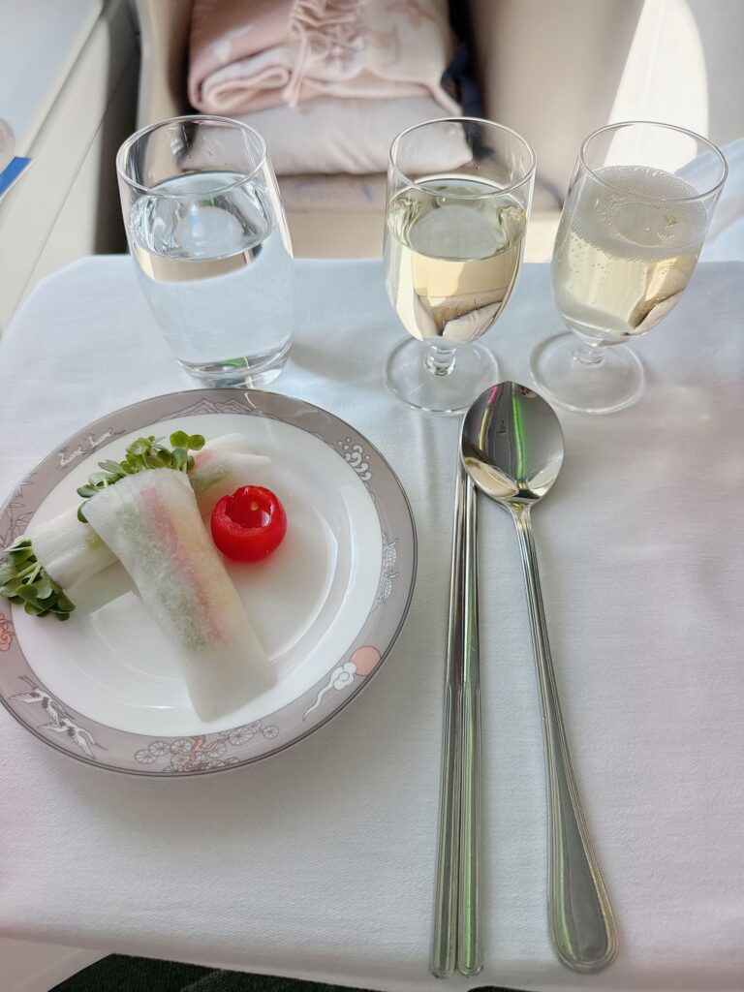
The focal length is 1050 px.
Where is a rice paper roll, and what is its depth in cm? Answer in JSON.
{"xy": [182, 585], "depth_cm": 36.0}
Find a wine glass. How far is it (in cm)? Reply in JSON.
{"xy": [452, 252], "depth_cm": 40.2}
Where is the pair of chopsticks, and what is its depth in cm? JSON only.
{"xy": [461, 759], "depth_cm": 33.9}
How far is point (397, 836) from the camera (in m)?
0.329
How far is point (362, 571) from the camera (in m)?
0.376
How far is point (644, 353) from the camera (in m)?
0.463
